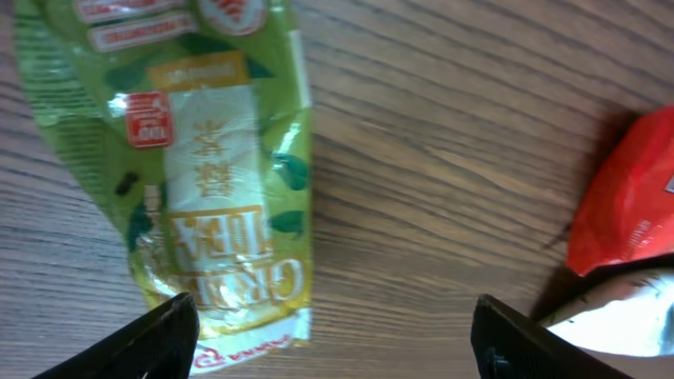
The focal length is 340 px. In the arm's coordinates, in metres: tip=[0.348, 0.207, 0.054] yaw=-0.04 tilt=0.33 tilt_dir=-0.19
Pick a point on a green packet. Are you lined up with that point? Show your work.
Green packet: pixel (166, 88)
Where the gripper would land: (316, 274)
Offset right in the picture ≈ -0.034 m
Offset up in the picture ≈ 0.057 m
Picture right, in the arm's axes = (cos(yaw), sin(yaw)) = (cos(-0.04), sin(-0.04)) = (0.999, -0.040)
Picture up, in the arm's axes = (-sin(yaw), cos(yaw)) = (0.040, 0.999)
Move = offset right × picture right + offset up × picture up = -0.034 × (0.999, -0.040) + 0.057 × (0.040, 0.999) = (-0.032, 0.058) m
New position = tip + move = (0.348, 0.207) + (-0.032, 0.058) = (0.316, 0.265) m
Length of the move = √((-0.032)² + 0.058²) = 0.066 m
Lined up (within 0.02 m)? 0.066 ≥ 0.02, so no
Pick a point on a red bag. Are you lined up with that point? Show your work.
Red bag: pixel (623, 224)
Where the gripper would land: (316, 274)
Offset right in the picture ≈ 0.166 m
Offset up in the picture ≈ -0.021 m (as if seen from straight overhead; perspective puts the point's pixel above the landing spot)
Picture right, in the arm's axes = (cos(yaw), sin(yaw)) = (cos(-0.04), sin(-0.04)) = (0.999, -0.040)
Picture up, in the arm's axes = (-sin(yaw), cos(yaw)) = (0.040, 0.999)
Move = offset right × picture right + offset up × picture up = 0.166 × (0.999, -0.040) + (-0.021) × (0.040, 0.999) = (0.165, -0.028) m
New position = tip + move = (0.348, 0.207) + (0.165, -0.028) = (0.513, 0.179) m
Length of the move = √(0.165² + (-0.028)²) = 0.167 m
Lined up (within 0.02 m)? 0.167 ≥ 0.02, so no
